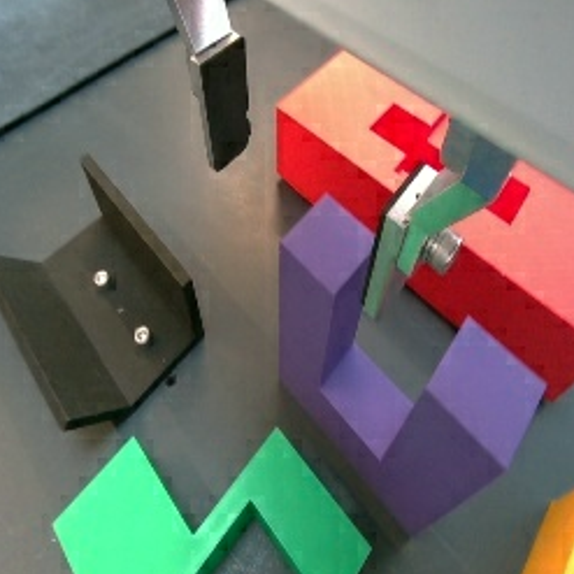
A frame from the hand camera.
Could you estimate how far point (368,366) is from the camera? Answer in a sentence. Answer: Measured from the camera, point (368,366) is 198 millimeters away.
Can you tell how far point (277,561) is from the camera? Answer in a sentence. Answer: From the viewpoint of this photo, point (277,561) is 184 millimeters away.
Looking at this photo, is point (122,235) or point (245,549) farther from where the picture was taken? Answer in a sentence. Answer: Of point (122,235) and point (245,549), the one farther from the camera is point (122,235).
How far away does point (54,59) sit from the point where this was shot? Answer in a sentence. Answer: From the look of it, point (54,59) is 354 millimeters from the camera.
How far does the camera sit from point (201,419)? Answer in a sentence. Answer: From the lens, point (201,419) is about 218 millimeters away.
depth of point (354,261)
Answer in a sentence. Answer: Measured from the camera, point (354,261) is 147 millimeters away.
